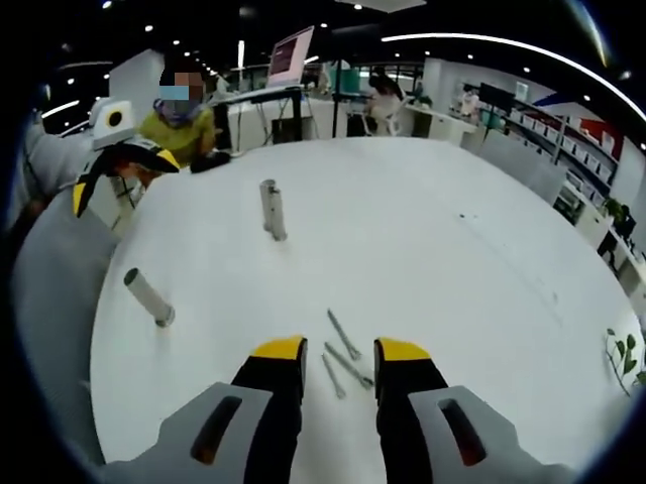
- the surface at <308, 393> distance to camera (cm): 12.9
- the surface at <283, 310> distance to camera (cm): 18.3
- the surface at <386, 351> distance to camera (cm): 8.6
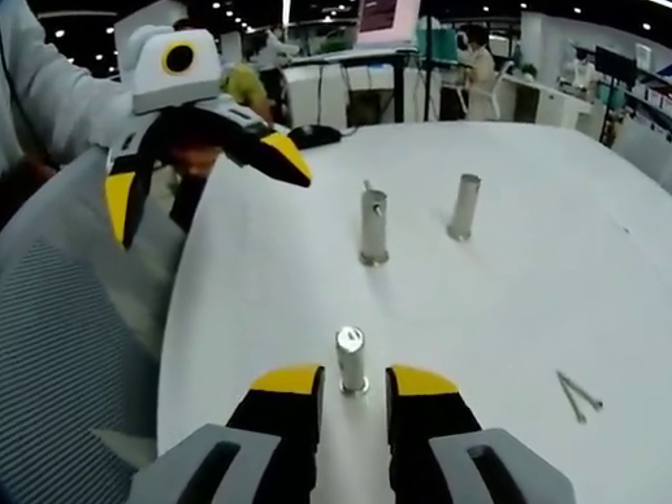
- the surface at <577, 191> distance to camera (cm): 32.0
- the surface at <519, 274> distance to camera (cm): 21.1
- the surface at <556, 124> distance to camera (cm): 210.6
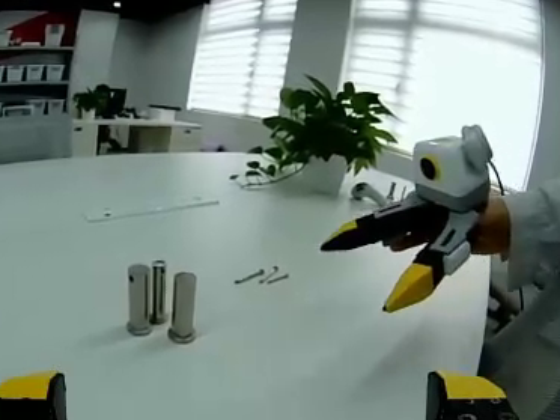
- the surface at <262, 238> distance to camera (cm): 53.7
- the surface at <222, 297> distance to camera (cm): 34.4
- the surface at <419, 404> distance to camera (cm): 23.0
